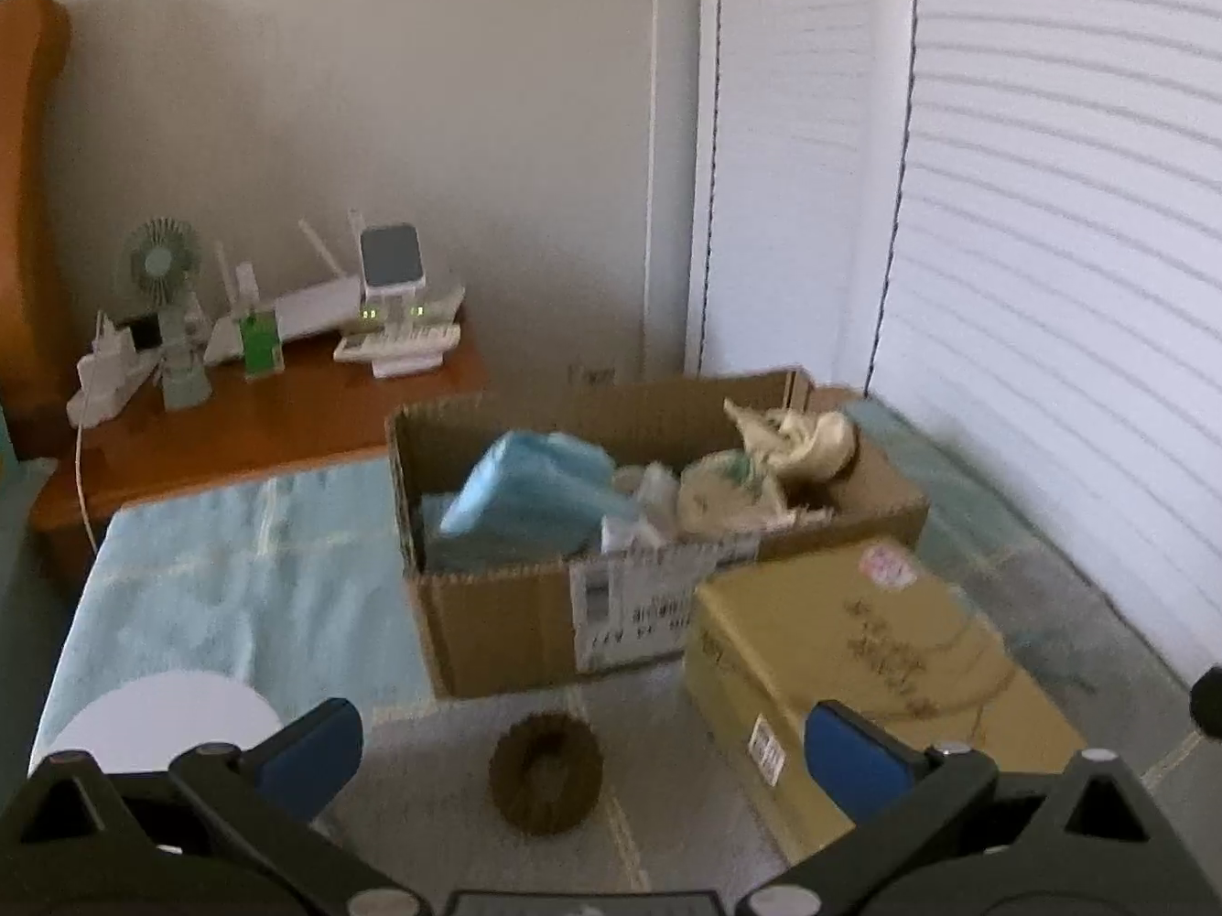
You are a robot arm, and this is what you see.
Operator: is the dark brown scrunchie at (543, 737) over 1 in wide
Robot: yes
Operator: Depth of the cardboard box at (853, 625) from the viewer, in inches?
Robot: About 8.7 in from the camera.
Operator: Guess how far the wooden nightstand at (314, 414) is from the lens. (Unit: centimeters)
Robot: The wooden nightstand at (314, 414) sits about 60.8 cm away.
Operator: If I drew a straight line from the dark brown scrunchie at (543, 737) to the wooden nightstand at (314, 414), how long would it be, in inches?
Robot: Estimated: 18.9 in.
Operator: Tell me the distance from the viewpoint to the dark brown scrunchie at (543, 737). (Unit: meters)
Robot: The depth is 0.244 m.
